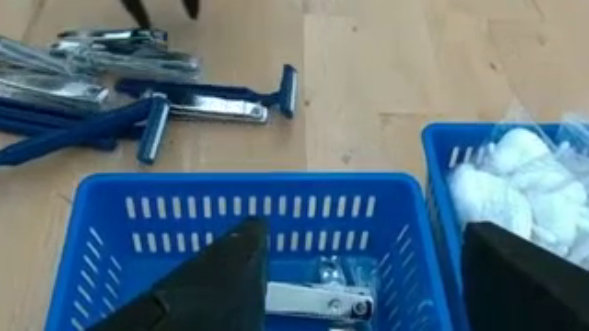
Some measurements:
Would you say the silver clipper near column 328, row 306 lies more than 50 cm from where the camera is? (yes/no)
no
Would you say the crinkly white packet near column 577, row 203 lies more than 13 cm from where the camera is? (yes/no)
yes
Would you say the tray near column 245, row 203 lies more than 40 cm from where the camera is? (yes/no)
no
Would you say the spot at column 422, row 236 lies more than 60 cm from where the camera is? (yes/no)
no
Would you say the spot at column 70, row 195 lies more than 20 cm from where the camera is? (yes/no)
yes
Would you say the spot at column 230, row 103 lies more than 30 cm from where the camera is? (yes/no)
yes
